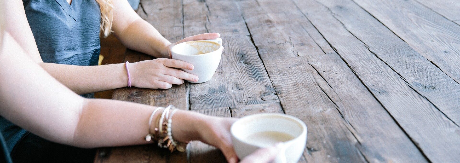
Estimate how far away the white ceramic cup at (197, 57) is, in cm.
81.8
